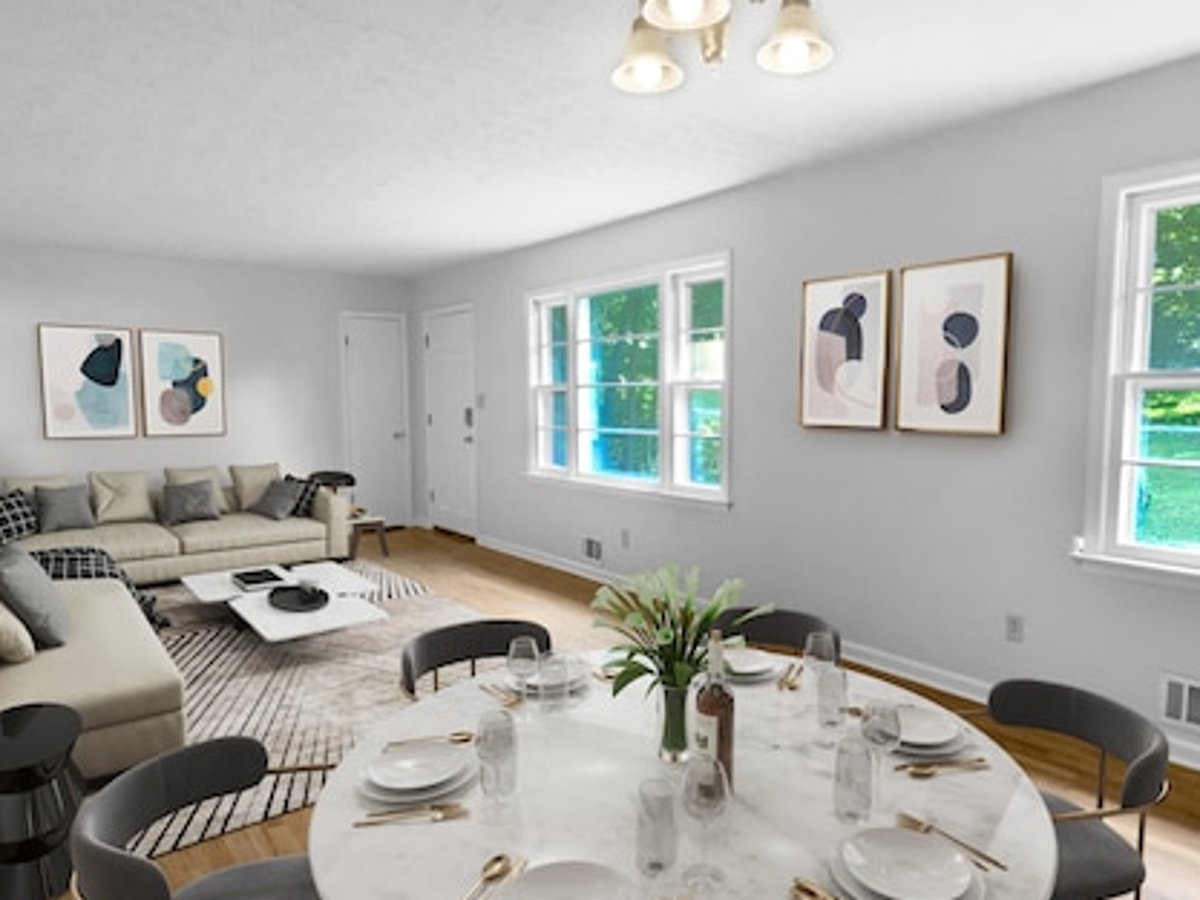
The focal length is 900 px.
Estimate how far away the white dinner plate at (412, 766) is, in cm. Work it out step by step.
Edges: (364, 775), (475, 758)
Real size ≈ 21.3 cm
Size in pixels = √((475 - 364)² + (775 - 758)²) = 112 px
Depth = focal length · real size / size in pixels = 900 · 21.3 / 112 = 171.2 cm
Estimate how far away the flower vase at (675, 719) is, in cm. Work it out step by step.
Edges: (677, 686), (673, 762)
Real size ≈ 14.4 cm
Size in pixels = √((677 - 673)² + (762 - 686)²) = 76 px
Depth = focal length · real size / size in pixels = 900 · 14.4 / 76 = 170.5 cm
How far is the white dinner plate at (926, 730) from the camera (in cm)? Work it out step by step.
Edges: (899, 726), (963, 726)
Real size ≈ 13.3 cm
Size in pixels = 963 - 899 = 64 px
Depth = focal length · real size / size in pixels = 900 · 13.3 / 64 = 187.0 cm
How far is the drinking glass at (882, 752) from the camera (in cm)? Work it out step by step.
Edges: (880, 701), (880, 819)
Real size ≈ 22.3 cm
Size in pixels = 819 - 701 = 118 px
Depth = focal length · real size / size in pixels = 900 · 22.3 / 118 = 170.1 cm
